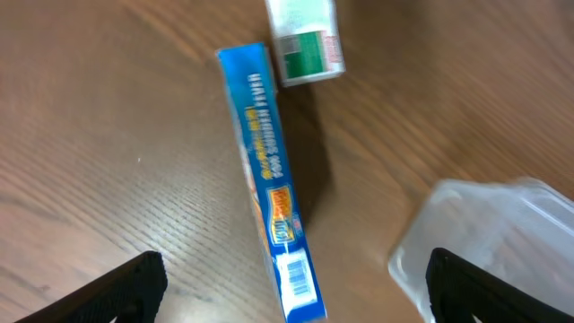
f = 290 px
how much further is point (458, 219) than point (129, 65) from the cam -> Point (458, 219) is farther by 4.4 cm.
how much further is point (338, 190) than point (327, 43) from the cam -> Point (338, 190) is farther by 3.7 cm.
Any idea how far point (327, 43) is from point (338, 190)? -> Roughly 13.3 cm in a straight line.
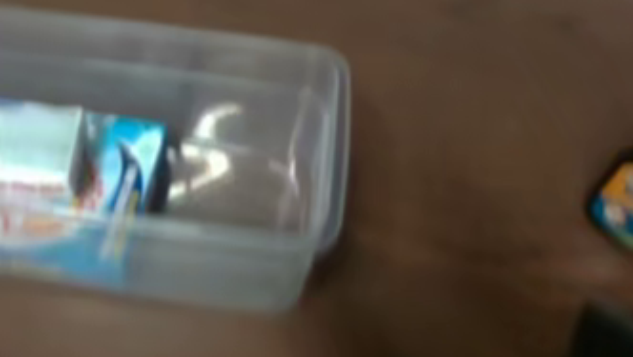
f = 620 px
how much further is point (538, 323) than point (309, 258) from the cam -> Point (538, 323) is farther by 8.4 cm.
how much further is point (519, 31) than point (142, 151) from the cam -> Point (519, 31) is farther by 15.7 cm.
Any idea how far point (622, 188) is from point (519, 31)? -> Roughly 20.0 cm in a straight line.
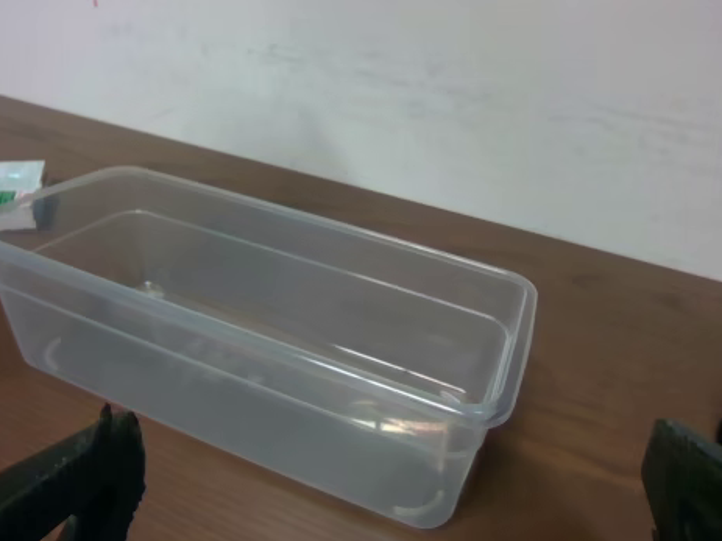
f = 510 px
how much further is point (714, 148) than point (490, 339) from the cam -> Point (714, 148) is farther by 15.4 cm.
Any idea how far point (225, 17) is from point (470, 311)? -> Roughly 50.8 cm in a straight line.
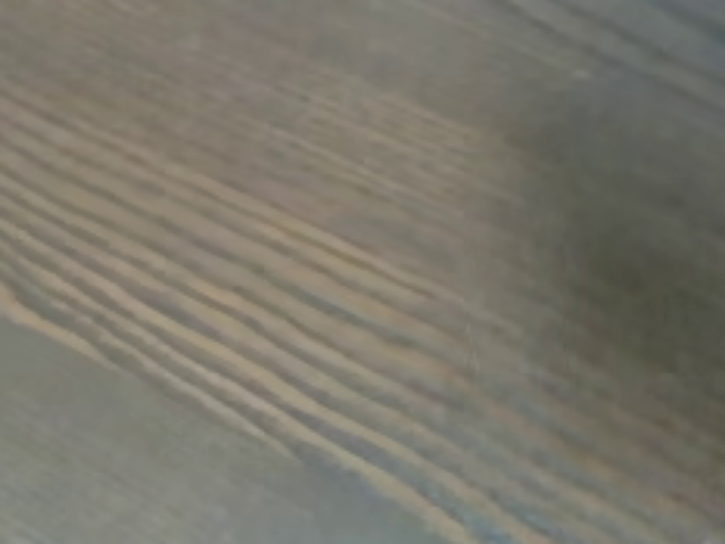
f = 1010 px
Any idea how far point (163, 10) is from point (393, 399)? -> Roughly 19.3 cm in a straight line.
